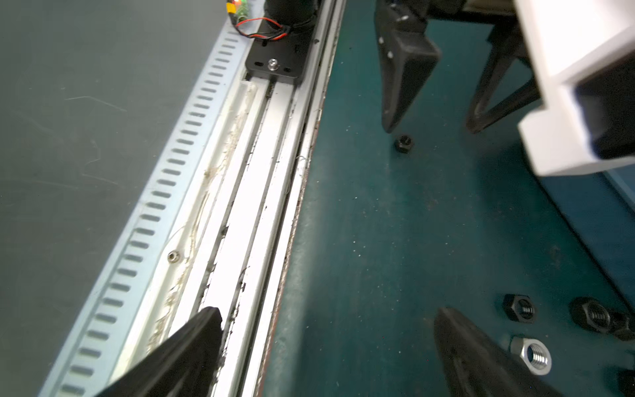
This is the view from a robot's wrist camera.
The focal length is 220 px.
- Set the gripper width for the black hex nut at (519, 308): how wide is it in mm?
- 28 mm
